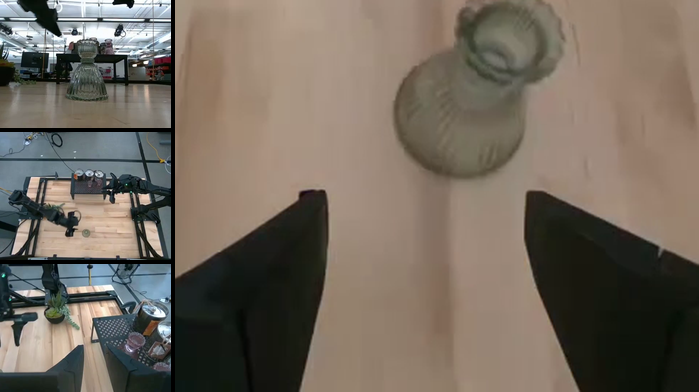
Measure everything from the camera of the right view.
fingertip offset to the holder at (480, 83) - right: 0.02 m, up: 0.01 m and forward: 0.08 m
